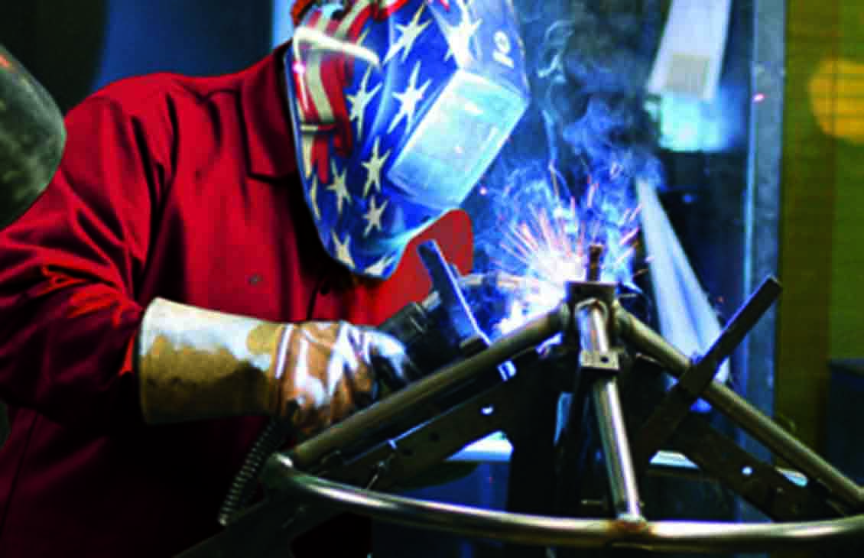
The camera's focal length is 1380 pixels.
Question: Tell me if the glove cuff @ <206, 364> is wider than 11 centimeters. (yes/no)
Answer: yes

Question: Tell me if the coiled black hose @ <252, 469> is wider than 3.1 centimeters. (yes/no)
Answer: no

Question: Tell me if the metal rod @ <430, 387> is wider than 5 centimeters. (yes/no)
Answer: no

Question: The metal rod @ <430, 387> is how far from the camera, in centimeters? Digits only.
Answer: 130.6

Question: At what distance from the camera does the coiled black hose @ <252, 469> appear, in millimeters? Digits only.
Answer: 1426

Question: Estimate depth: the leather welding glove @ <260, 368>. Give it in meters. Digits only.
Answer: 1.417

